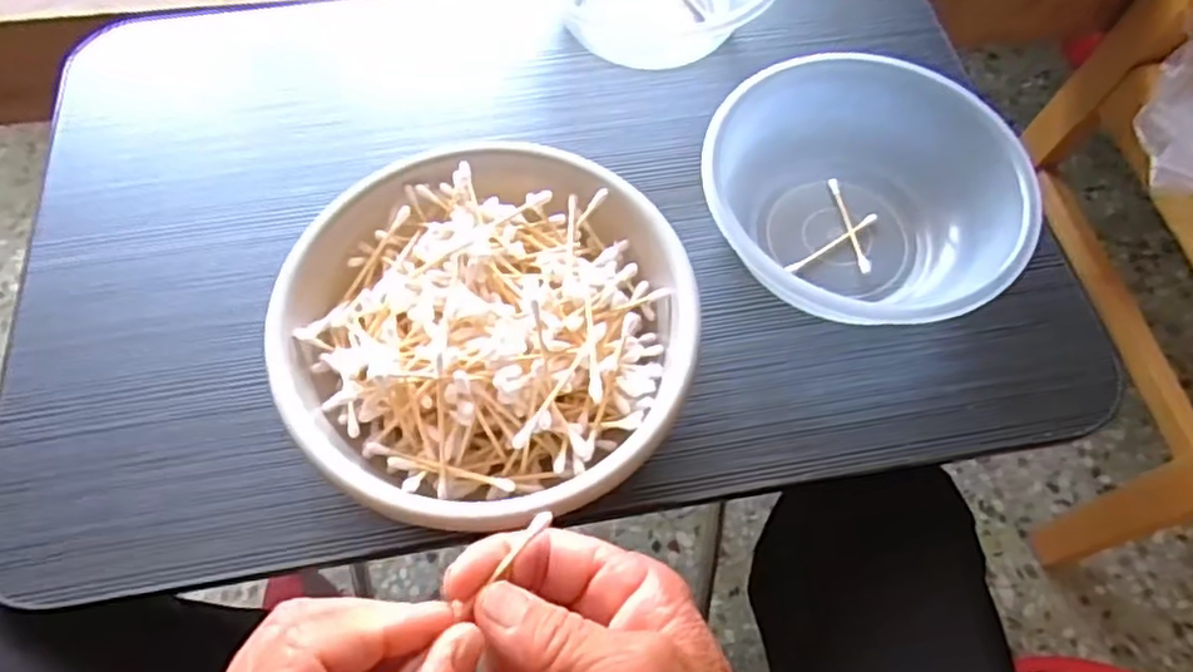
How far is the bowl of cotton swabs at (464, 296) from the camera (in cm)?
36.9
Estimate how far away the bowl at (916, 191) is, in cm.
41.3
